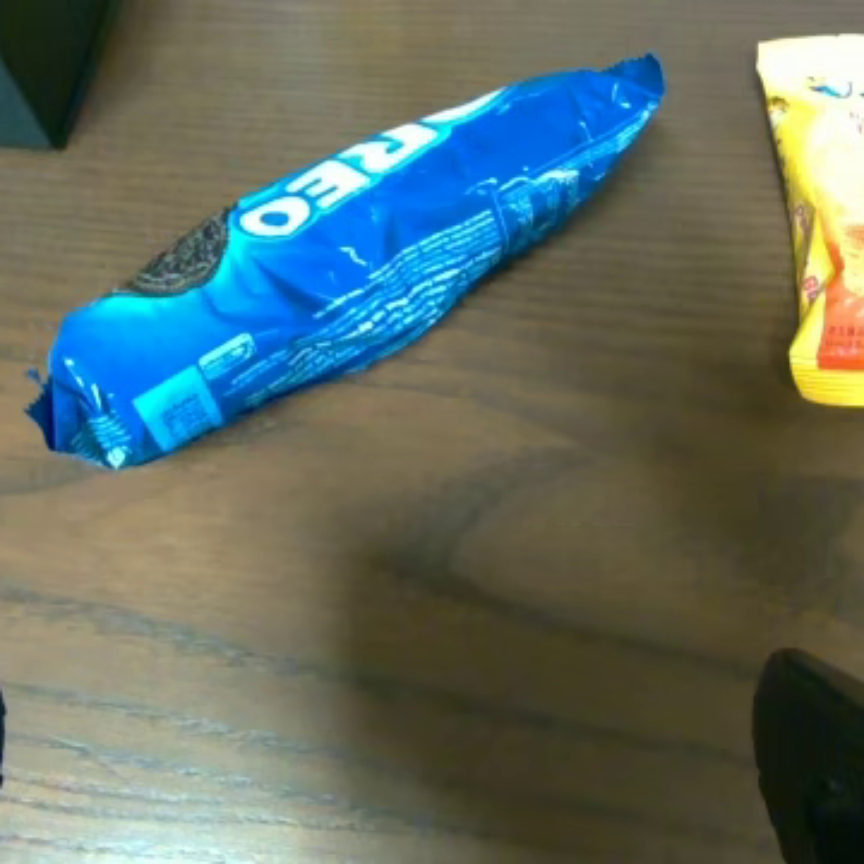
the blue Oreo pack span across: 2.1 inches
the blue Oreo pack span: 6.8 inches
